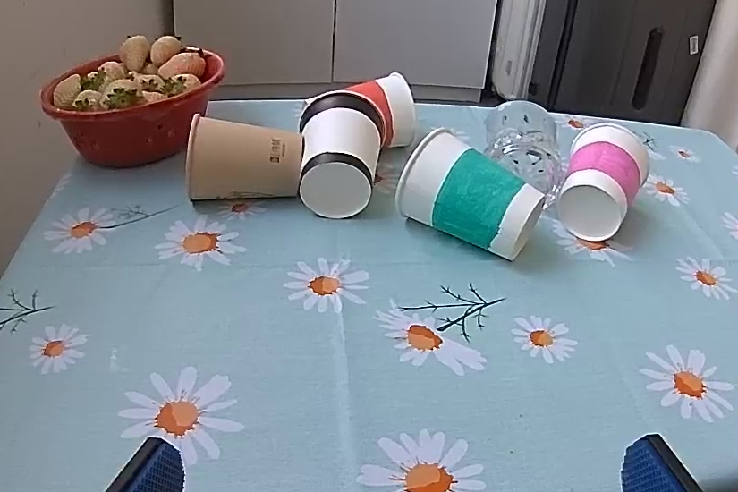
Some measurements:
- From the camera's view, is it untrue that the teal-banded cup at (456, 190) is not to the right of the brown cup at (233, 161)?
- Yes
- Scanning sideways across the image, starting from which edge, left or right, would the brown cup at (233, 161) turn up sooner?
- Left
